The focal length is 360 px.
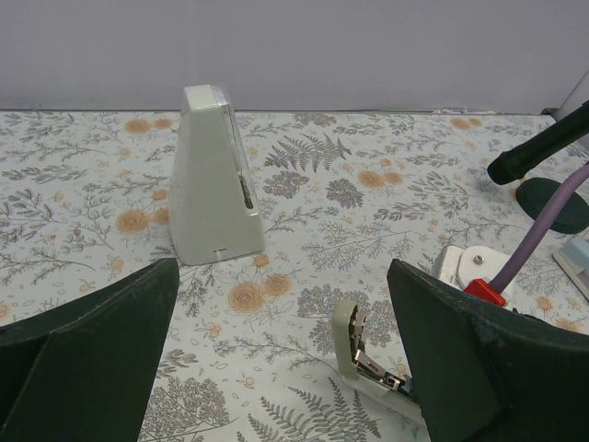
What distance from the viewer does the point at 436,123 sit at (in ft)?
2.33

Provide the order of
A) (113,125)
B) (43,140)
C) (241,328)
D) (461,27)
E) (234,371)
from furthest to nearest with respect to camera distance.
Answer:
(461,27)
(113,125)
(43,140)
(241,328)
(234,371)

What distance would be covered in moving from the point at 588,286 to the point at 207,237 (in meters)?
0.52

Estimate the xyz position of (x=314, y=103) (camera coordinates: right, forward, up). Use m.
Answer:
(0.052, 0.698, 0.234)

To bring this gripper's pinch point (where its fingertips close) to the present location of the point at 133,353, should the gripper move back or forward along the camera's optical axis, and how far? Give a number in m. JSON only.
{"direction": "back", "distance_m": 0.042}

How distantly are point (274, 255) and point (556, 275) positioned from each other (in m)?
0.40

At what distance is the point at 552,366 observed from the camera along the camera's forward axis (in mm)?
59

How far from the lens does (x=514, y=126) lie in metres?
0.75

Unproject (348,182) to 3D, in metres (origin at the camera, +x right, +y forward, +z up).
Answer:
(0.095, 0.564, 0.065)

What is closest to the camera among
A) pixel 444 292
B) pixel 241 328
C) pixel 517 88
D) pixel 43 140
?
pixel 444 292

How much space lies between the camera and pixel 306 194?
537mm

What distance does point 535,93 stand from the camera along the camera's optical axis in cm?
78.4

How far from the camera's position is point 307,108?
2.304 feet

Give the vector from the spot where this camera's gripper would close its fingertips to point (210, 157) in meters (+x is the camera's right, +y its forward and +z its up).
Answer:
(-0.071, 0.190, 0.081)

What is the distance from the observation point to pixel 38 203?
0.46m

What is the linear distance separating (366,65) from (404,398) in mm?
557

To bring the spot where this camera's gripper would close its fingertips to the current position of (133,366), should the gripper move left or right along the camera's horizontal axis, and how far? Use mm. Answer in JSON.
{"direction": "left", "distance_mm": 45}

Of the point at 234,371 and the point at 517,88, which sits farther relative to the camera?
the point at 517,88

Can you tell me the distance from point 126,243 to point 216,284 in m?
0.12

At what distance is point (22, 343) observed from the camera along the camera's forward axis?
6.3 centimetres

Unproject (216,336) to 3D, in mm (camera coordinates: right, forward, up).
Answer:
(-75, 383, -119)

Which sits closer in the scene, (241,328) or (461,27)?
(241,328)

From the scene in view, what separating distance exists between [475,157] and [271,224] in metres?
0.42

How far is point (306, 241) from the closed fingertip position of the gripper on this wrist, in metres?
0.33

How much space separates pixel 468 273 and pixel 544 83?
0.78 metres

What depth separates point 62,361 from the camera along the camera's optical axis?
2.86 inches
